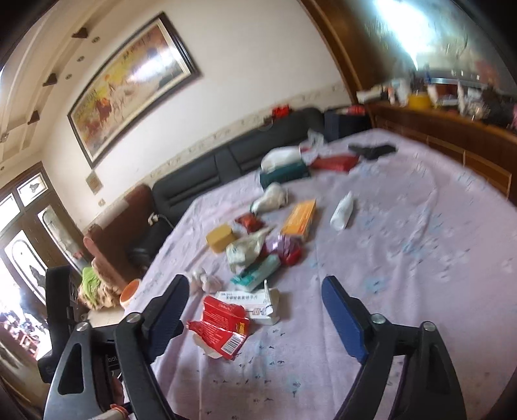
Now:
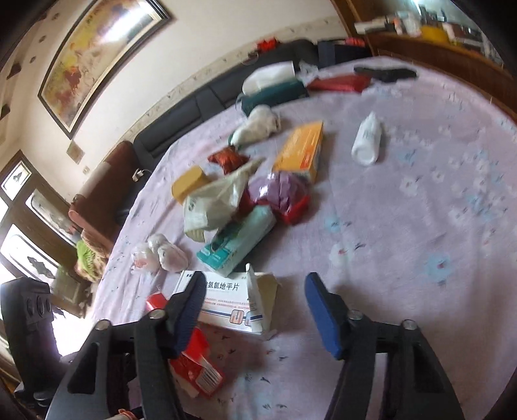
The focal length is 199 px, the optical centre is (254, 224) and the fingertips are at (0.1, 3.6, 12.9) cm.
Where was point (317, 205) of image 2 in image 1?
[306, 255]
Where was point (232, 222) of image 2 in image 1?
[254, 263]
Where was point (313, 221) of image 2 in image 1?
[303, 263]
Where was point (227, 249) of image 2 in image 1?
[252, 276]
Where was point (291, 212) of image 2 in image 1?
[290, 258]
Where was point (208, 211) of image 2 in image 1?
[245, 253]
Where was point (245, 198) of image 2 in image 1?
[263, 249]
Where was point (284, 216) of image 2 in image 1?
[286, 260]
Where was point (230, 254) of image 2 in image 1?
[253, 279]
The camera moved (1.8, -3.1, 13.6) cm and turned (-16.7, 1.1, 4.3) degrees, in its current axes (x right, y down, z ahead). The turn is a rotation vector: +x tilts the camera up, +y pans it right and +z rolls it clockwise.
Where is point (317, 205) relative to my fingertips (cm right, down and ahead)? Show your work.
Same point in image 1: (306, 255)
Lens distortion: small
Corrected for the turn = (306, 255) rotated by (16.7, -1.1, -4.3) degrees = (302, 193)
Parallax in x = 302 - 317 = -15 px
Pixels from centre = 302 - 254 = 48 px
Depth = (focal length · move right - pixels from centre · move ahead) / parallax = (199 · 1.8 - 48 · 13.6) / (-15) = (358.2 - 652.8) / (-15) = -294.6 / (-15) = 19.6 cm
Right of the camera ≈ 6.4 cm
Down from the camera ≈ -1.9 cm
Offset = (right, down, depth) - fingertips = (6.4, -1.9, 19.6) - (0.1, 3.6, 12.9) = (6.3, -5.5, 6.7) cm
If I closed now, would that point be between the fingertips? no
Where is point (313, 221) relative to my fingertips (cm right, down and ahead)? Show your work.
Same point in image 1: (303, 263)
Lens distortion: too large to triangulate
Depth by eye ≈ 18.2 cm
Right of the camera = (x - centre x) · depth / focal length = (313 - 254) · 18.2 / 199 = 5.4 cm
Down from the camera = (y - centre y) · depth / focal length = (221 - 224) · 18.2 / 199 = -0.3 cm
Offset = (right, down, depth) - fingertips = (5.4, -0.3, 18.2) - (0.1, 3.6, 12.9) = (5.3, -3.9, 5.3) cm
If I closed now, would that point be between the fingertips? no
